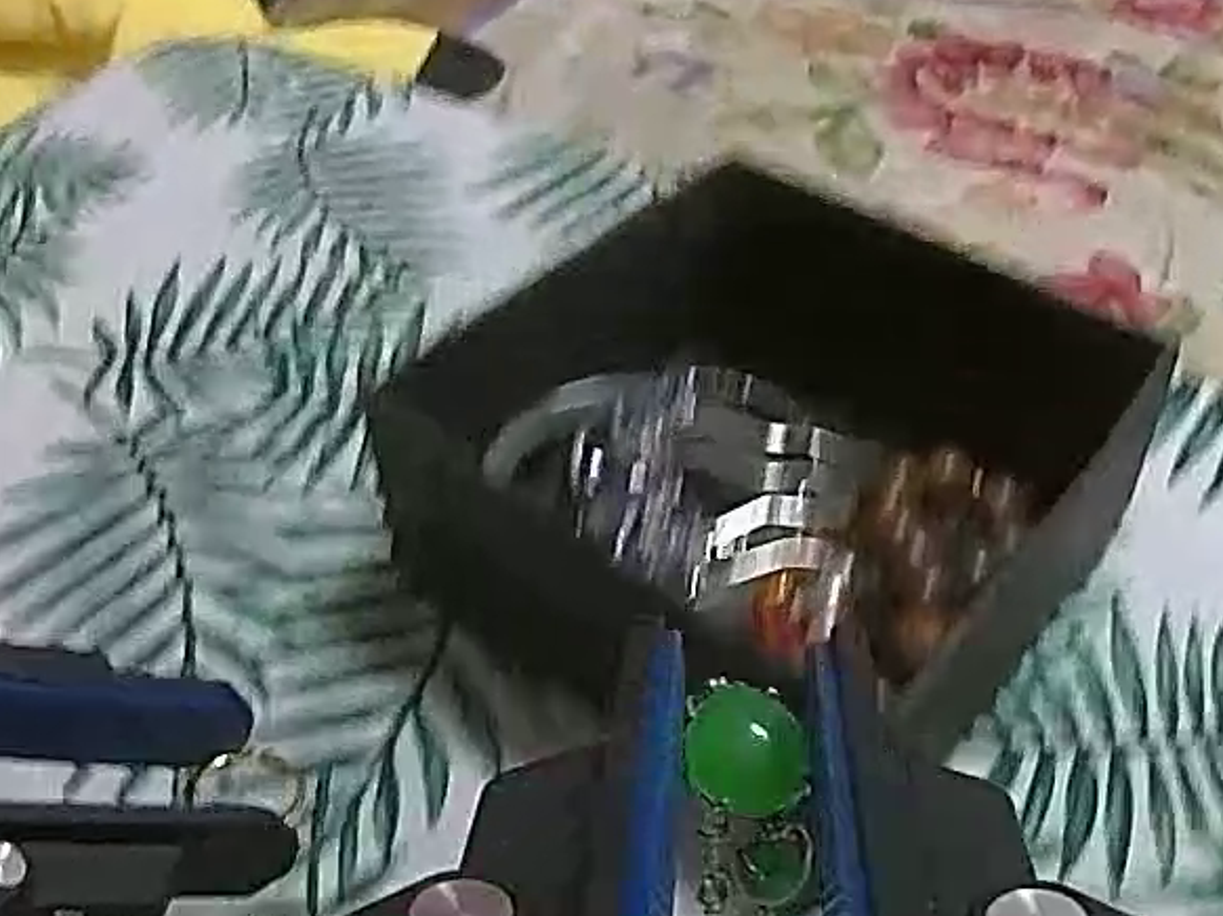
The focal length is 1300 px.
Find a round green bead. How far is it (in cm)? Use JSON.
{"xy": [749, 753], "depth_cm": 11.3}
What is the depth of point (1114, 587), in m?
0.300
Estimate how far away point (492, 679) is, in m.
0.270
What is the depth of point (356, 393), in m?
0.341
